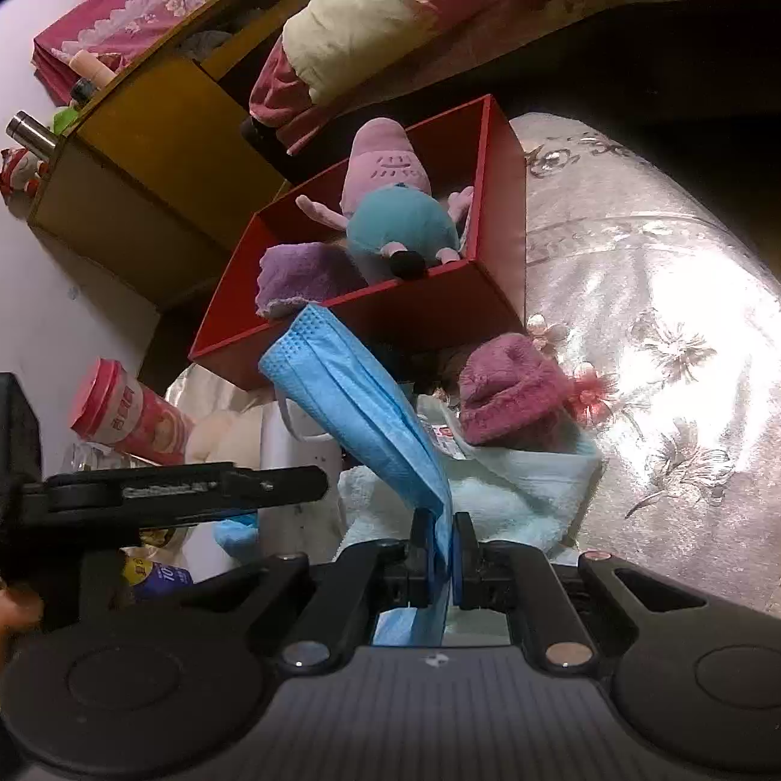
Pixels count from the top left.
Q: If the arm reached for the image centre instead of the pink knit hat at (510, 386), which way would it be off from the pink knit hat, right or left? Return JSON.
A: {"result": "left"}
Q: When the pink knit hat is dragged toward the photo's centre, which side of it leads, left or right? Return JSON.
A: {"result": "left"}
